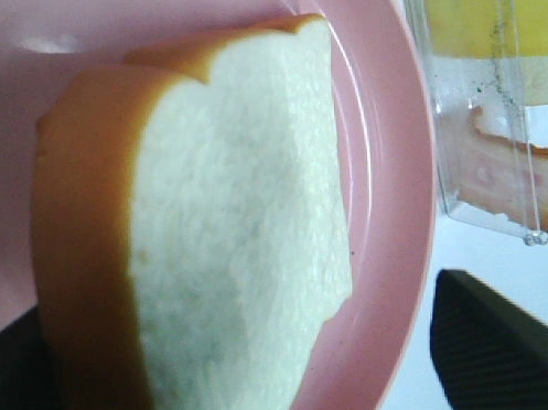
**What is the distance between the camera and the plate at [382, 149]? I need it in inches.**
9.1 in

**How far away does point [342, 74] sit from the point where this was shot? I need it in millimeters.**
212 mm

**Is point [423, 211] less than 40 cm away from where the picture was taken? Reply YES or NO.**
YES

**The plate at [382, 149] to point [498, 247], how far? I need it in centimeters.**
18.1 cm

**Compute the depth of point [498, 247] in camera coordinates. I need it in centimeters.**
37.0 cm

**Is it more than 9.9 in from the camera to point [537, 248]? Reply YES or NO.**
YES

